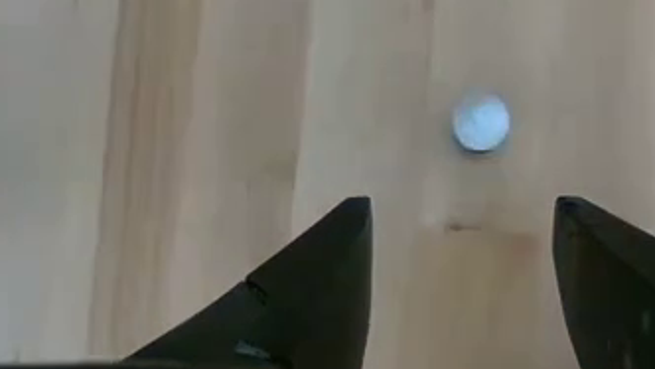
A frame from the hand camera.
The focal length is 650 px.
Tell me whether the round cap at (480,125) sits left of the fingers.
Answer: No
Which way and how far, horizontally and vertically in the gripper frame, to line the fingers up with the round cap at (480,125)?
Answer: 13 mm right / 26 mm down
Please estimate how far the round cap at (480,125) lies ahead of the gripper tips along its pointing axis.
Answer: Approximately 120 mm
